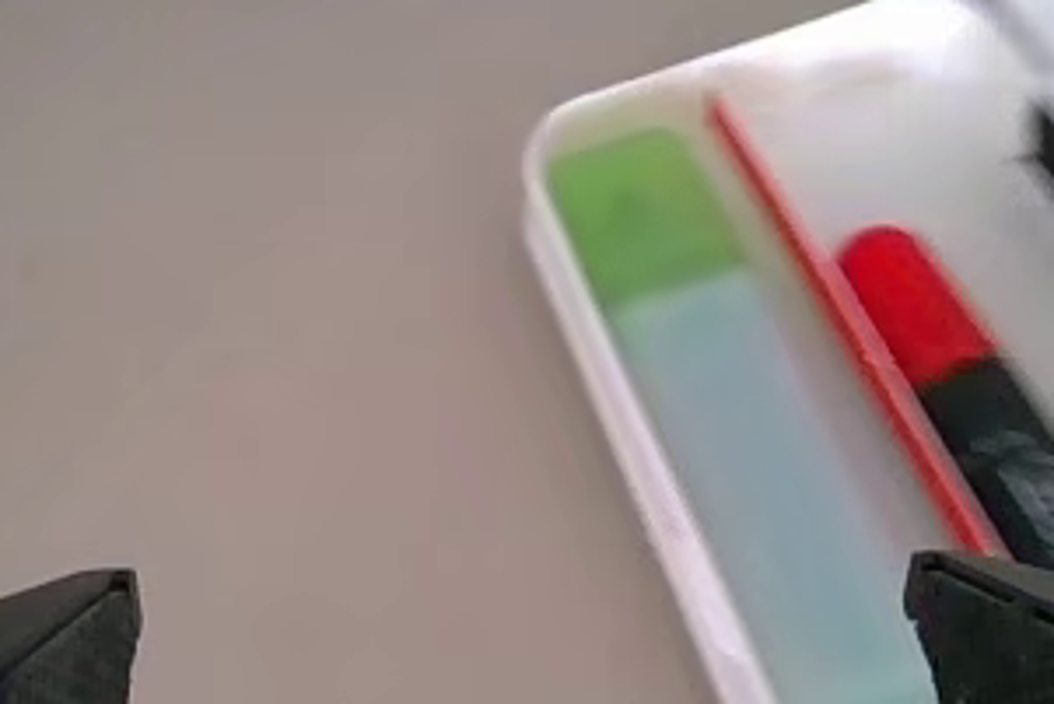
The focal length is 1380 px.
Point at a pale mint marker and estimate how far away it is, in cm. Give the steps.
Pixel: (800, 548)
Edge pixels: (680, 479), (817, 417)
Apparent size = √((817 - 680)² + (479 - 417)²) = 150 px
Actual size ≈ 2.3 cm
Distance = focal length × actual size / apparent size = 1380 × 2.3 / 150 = 21.2 cm
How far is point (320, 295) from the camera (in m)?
0.258
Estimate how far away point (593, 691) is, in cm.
21.0
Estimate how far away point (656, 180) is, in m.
0.232
